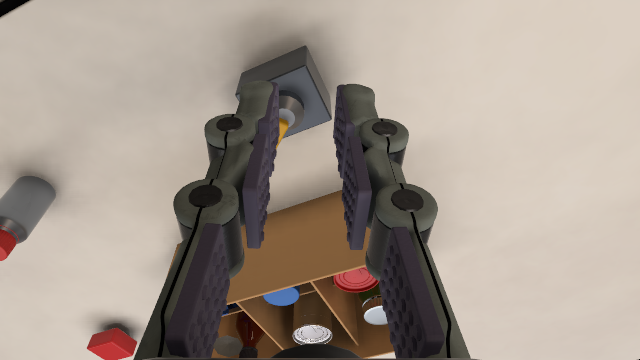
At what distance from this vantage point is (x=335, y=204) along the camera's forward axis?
1.572 ft

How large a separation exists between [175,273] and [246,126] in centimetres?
5.3

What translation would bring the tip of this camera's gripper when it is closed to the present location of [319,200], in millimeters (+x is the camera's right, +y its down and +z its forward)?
(4, 40, 357)

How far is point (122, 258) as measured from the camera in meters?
0.569

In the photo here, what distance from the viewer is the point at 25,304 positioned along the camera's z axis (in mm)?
634

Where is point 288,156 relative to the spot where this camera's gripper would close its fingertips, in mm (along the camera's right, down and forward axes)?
(-31, -12, 322)

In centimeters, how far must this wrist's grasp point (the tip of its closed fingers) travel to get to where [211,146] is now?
3.4

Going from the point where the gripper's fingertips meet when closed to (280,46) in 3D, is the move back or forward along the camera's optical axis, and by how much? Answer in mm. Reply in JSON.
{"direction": "forward", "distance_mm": 240}

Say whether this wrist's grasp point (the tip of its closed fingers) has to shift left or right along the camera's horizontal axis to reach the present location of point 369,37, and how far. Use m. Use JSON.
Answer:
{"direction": "right", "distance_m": 0.050}

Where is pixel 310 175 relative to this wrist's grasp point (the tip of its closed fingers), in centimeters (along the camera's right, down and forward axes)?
(-0.7, 0.9, 34.0)

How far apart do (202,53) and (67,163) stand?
0.217m

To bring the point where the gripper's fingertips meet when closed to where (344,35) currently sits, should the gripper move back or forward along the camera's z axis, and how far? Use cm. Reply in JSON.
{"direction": "forward", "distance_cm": 23.5}

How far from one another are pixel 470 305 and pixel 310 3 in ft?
1.750

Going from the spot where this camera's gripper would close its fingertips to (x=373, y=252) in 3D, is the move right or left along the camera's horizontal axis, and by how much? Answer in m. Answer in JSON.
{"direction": "right", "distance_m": 0.018}

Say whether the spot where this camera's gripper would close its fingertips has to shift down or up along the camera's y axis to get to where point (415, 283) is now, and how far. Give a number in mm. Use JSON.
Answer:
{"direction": "down", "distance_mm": 35}

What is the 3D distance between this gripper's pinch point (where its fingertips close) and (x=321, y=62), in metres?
0.269

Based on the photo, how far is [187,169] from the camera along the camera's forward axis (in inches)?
18.51

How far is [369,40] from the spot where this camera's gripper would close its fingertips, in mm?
269

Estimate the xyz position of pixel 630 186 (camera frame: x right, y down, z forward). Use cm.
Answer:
(38.1, 0.8, 50.1)

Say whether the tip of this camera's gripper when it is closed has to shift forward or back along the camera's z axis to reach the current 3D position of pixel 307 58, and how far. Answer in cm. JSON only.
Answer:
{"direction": "forward", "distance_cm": 22.1}
